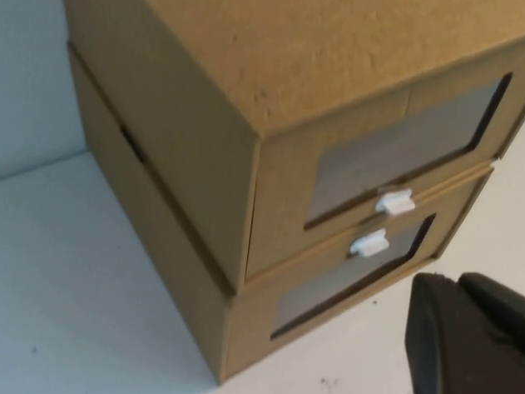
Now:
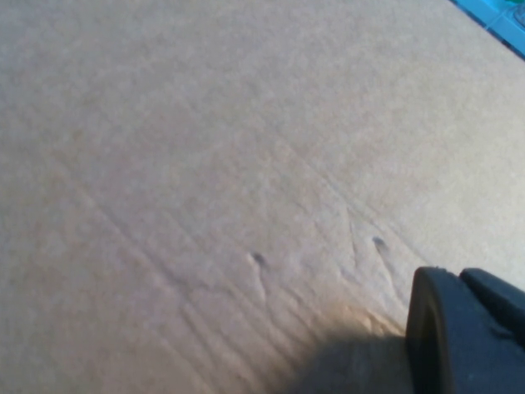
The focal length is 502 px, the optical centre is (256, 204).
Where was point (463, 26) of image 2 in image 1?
out of view
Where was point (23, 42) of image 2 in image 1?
out of view
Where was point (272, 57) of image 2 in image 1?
out of view
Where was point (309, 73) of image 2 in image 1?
out of view
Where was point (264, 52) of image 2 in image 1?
out of view
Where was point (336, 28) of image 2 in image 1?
out of view
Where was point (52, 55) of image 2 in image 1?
out of view
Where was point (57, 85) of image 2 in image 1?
out of view
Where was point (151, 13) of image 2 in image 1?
out of view
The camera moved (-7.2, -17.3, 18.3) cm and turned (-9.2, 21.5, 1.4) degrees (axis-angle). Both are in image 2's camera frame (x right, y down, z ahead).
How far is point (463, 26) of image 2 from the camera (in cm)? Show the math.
Match in image 1: out of view, so can't triangulate
Depth by eye ≈ 24.6 cm
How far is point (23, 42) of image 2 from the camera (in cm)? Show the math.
Match in image 1: out of view, so can't triangulate
Depth by eye ≈ 13.5 cm
